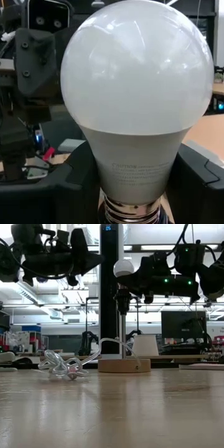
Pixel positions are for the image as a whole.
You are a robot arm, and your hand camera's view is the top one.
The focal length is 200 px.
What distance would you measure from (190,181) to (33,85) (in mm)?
143

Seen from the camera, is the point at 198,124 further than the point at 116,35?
Yes

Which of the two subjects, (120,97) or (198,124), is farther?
(198,124)

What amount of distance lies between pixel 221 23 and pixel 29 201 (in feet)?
18.331

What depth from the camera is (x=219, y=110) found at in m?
3.079

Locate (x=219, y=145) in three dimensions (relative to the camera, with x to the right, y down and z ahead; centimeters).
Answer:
(37.9, 11.7, 69.9)

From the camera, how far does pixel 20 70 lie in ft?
0.551

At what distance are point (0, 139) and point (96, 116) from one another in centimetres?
48.2

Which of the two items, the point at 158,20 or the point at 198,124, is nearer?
the point at 158,20

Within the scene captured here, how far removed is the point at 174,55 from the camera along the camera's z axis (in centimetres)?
6.0

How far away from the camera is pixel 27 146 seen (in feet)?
1.690

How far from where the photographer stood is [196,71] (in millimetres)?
62

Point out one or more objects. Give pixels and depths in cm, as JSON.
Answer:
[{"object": "frosted white lightbulb", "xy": [136, 93], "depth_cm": 6.0}]

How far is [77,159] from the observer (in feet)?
0.254

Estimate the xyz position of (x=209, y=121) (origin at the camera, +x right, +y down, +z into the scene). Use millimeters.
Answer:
(488, 48, 995)

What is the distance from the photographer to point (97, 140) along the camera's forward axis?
0.070 m

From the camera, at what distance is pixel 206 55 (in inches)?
2.59

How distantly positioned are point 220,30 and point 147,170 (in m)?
5.476
